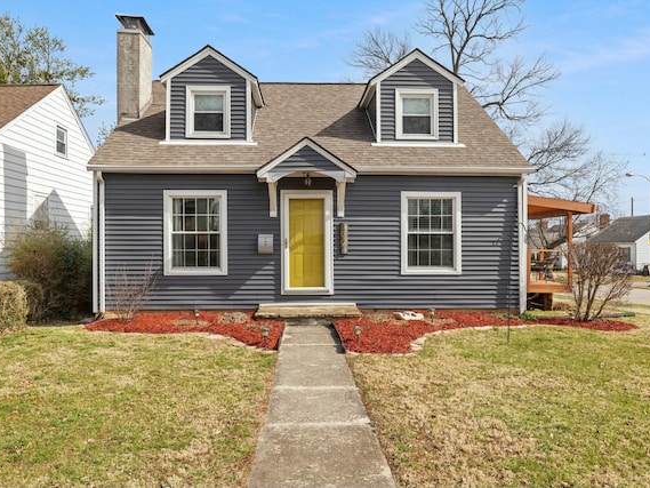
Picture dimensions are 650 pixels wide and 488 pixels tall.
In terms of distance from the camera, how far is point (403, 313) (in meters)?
10.00

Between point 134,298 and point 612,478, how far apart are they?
8.83 metres

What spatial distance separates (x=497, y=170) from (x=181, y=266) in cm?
727

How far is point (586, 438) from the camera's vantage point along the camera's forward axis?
13.2ft

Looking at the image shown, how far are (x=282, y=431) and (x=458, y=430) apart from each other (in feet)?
5.20

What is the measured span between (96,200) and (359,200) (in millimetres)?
5649

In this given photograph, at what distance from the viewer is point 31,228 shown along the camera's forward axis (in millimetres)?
12076

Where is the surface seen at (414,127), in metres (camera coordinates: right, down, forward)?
(2.12, -2.77, 11.04)

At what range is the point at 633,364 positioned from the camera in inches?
255

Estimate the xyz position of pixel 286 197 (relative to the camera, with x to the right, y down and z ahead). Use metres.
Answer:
(-0.85, -1.03, 10.25)

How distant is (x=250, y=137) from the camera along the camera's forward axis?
35.8 ft

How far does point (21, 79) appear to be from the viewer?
26.5 metres

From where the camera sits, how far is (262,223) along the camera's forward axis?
403 inches

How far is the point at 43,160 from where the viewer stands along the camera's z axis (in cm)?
1380

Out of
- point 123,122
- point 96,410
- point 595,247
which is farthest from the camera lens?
point 123,122

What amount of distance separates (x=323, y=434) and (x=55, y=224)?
1088 centimetres

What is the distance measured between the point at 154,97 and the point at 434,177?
26.2 ft

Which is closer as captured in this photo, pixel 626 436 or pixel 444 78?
pixel 626 436

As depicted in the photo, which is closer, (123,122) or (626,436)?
(626,436)

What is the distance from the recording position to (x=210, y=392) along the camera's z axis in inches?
206

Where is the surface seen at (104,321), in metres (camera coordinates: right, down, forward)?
(-4.52, 1.59, 9.66)

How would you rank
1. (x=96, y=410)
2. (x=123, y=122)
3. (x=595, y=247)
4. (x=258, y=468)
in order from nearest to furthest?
(x=258, y=468) < (x=96, y=410) < (x=595, y=247) < (x=123, y=122)

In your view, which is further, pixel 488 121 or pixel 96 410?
pixel 488 121
